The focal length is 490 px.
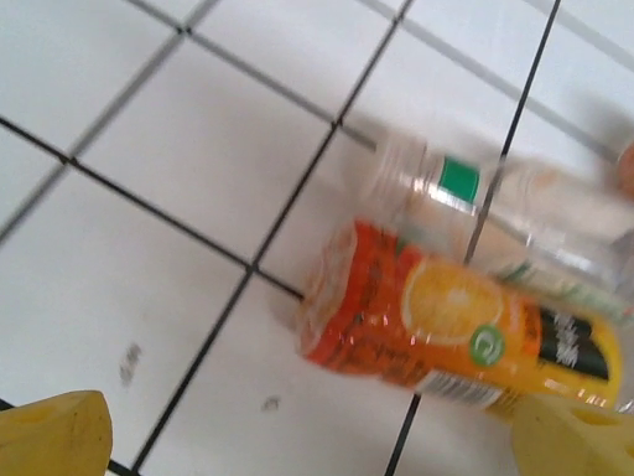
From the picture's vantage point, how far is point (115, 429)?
0.194 metres

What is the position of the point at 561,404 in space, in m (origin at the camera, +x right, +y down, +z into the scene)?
(0.042, 0.028, 0.084)

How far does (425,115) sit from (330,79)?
0.206 feet

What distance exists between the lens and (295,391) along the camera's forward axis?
0.220 meters

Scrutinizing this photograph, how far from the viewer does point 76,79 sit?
240 mm

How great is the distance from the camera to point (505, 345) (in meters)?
0.192

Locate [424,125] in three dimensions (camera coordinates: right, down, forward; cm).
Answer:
(6.5, -6.8, 29.8)

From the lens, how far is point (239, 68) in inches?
10.72

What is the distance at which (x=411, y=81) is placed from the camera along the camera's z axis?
308mm

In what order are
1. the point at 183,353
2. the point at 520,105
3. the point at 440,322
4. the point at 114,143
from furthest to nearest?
the point at 520,105, the point at 114,143, the point at 183,353, the point at 440,322

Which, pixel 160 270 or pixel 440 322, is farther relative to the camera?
pixel 160 270

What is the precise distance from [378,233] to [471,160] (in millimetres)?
132

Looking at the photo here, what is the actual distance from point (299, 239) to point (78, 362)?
0.113 metres

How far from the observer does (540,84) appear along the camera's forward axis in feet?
1.125

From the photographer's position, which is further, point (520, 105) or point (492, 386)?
point (520, 105)

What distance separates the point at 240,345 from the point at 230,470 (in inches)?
2.03

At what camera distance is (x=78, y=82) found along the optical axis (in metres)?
0.241
